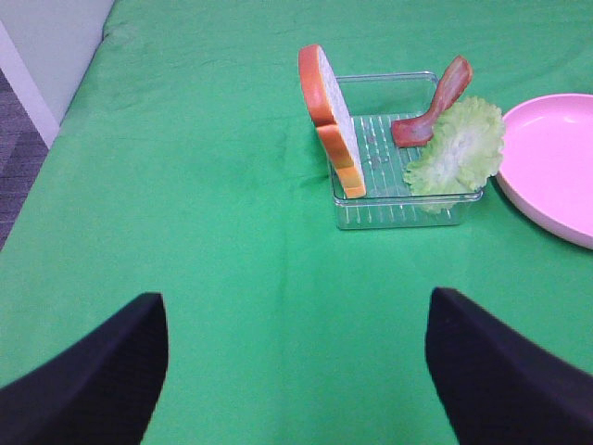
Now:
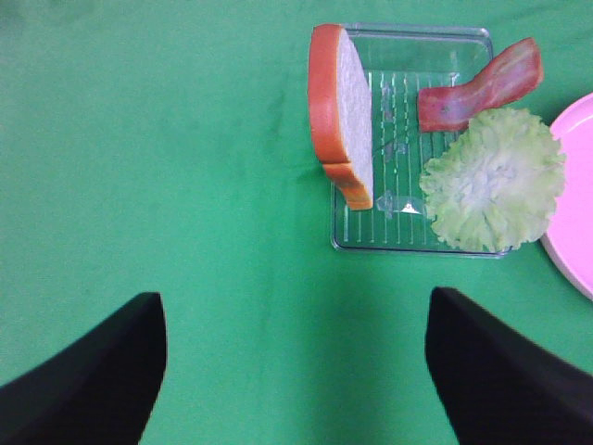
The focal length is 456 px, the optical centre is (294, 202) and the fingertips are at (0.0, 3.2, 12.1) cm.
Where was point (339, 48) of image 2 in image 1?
[319, 56]
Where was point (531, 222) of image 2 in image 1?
[490, 163]
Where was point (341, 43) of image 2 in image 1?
[320, 54]
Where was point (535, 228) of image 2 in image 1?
[494, 165]
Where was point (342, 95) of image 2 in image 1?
[325, 80]
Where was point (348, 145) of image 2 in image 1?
[334, 113]
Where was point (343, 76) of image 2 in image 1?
[324, 72]
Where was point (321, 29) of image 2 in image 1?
[305, 48]
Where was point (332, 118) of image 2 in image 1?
[320, 96]
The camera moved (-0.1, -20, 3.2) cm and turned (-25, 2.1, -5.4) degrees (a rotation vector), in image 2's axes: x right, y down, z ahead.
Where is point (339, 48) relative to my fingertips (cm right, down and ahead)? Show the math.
In image 1: (319, 56)
Lens distortion: small
With the camera's turn undone = (319, 56) rotated by (25, -2.1, 5.4) degrees = (336, -215)
Shift in y = -215 - 48 = -263 px
Pixels from centre = -215 - 202 = -417 px
Depth = (focal length × move down - pixels from centre × move ahead) / shift = (456 × (-20) - (-417) × 3.2) / (-263) = (-9120 - (-1334.4)) / (-263) = -7785.6 / (-263) = 29.6 cm
Right of the camera = (x - centre x) × depth / focal length = (339 - 294) × 29.6 / 456 = 2.9 cm
Down from the camera = (y - centre y) × depth / focal length = (48 - 202) × 29.6 / 456 = -10.0 cm
Offset = (right, down, depth) - fingertips = (2.9, -10.0, 29.6) - (0.0, 3.2, 12.1) = (2.9, -13.2, 17.5) cm
Would the fingertips close on that exact spot? no
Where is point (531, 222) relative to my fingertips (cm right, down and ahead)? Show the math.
In image 1: (490, 163)
Lens distortion: small
With the camera's turn undone = (490, 163) rotated by (25, -2.1, 5.4) degrees = (509, -35)
Shift in y = -35 - 222 = -257 px
Pixels from centre = -35 - 202 = -237 px
Depth = (focal length × move down - pixels from centre × move ahead) / shift = (456 × (-20) - (-237) × 3.2) / (-257) = (-9120 - (-758.4)) / (-257) = -8361.6 / (-257) = 32.5 cm
Right of the camera ≈ 16.7 cm
Down from the camera ≈ 1.5 cm
Offset = (right, down, depth) - fingertips = (16.7, 1.5, 32.5) - (0.0, 3.2, 12.1) = (16.7, -1.7, 20.4) cm
Would the fingertips close on that exact spot? no
